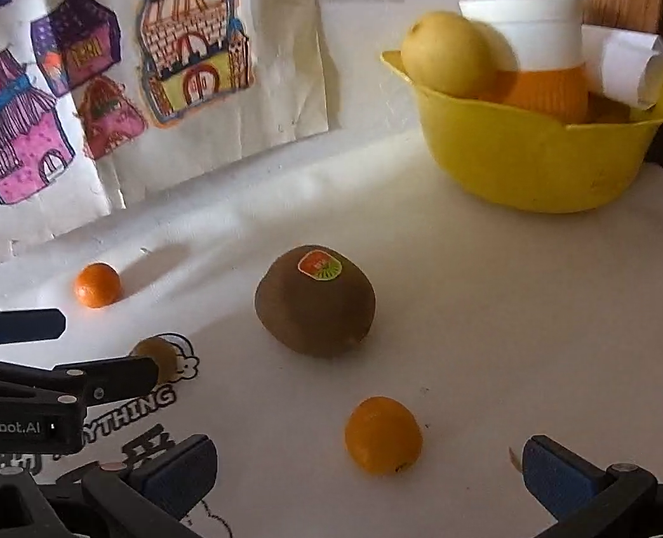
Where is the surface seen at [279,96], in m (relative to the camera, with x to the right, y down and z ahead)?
(-0.042, -0.136, 0.355)

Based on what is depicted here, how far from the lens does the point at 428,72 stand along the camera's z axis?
0.255 metres

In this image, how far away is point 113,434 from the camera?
0.773 feet

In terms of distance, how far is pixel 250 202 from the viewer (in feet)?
1.226

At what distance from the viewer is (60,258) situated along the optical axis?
34.2cm

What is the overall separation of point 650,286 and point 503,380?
0.128 meters

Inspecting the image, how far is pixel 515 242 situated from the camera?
29.7 cm

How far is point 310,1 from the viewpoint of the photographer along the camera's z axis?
32.1cm

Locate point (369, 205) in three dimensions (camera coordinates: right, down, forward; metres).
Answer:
(0.028, -0.047, 0.347)

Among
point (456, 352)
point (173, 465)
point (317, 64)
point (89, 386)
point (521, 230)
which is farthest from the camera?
point (317, 64)

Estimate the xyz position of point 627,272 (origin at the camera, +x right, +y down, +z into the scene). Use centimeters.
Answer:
(19.0, -0.3, 26.4)

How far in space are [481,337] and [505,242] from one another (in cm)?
8.1

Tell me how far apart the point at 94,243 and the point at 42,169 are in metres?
0.077

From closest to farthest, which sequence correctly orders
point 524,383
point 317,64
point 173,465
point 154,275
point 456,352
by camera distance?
1. point 173,465
2. point 524,383
3. point 456,352
4. point 154,275
5. point 317,64

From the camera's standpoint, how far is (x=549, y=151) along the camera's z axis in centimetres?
25.1

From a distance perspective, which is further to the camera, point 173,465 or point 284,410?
point 284,410

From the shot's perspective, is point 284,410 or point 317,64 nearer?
point 284,410

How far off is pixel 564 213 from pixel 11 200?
39.9 cm

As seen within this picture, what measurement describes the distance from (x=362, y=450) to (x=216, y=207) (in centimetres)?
24.7

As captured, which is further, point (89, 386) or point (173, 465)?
point (89, 386)

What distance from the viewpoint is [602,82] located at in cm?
27.7

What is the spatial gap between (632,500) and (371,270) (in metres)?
0.239

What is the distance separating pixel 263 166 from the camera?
0.386 meters
